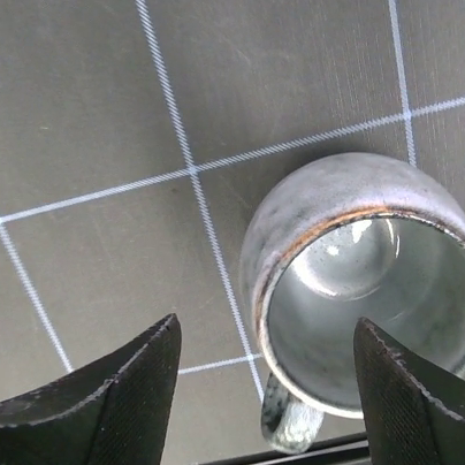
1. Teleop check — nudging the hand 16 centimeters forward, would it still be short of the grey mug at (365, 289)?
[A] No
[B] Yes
A
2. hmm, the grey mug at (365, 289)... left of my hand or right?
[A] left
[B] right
B
